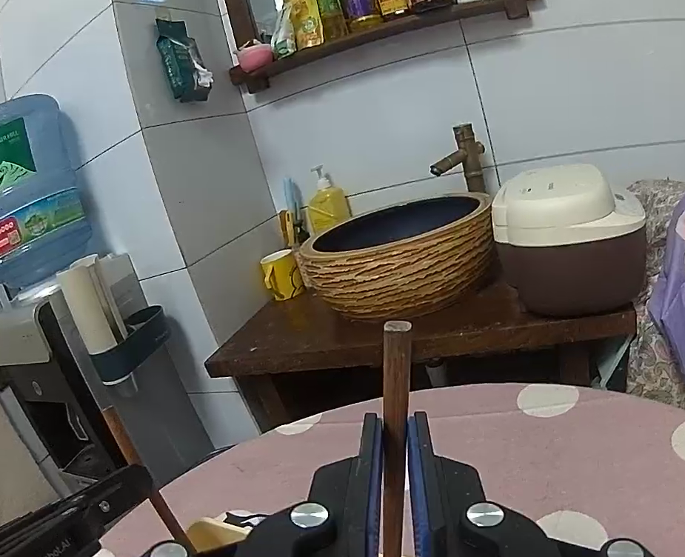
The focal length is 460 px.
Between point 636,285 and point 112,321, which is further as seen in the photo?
point 112,321

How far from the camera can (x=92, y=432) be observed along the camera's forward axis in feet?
2.604

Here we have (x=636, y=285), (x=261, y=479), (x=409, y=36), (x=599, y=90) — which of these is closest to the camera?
(x=261, y=479)

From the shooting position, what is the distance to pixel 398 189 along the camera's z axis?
111.2 cm

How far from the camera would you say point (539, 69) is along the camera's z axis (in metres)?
0.889

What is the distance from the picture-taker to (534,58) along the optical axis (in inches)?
34.85

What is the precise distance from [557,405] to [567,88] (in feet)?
2.549

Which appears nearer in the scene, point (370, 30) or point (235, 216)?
point (370, 30)

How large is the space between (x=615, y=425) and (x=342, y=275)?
494 mm

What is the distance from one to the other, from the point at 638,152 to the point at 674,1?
40.7 cm

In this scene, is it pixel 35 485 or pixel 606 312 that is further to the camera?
pixel 35 485

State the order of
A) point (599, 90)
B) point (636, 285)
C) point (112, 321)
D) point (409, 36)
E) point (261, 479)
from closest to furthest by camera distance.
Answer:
point (261, 479)
point (636, 285)
point (112, 321)
point (599, 90)
point (409, 36)

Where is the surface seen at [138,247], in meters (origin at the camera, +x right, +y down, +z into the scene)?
(-0.448, -0.072, 0.929)

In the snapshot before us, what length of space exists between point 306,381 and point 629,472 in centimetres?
73.1

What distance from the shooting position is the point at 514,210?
1.942ft

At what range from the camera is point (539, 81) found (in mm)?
901

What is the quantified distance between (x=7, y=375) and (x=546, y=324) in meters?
1.130

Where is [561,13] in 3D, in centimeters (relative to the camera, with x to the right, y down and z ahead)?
(47.3, -61.6, 82.0)

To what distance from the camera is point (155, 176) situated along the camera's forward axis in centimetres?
85.1

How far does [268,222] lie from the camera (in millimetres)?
1196

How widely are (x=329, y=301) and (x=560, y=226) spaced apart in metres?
0.435

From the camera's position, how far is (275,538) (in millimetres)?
72

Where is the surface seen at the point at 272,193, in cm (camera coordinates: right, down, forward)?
(-19.5, -23.3, 123.0)
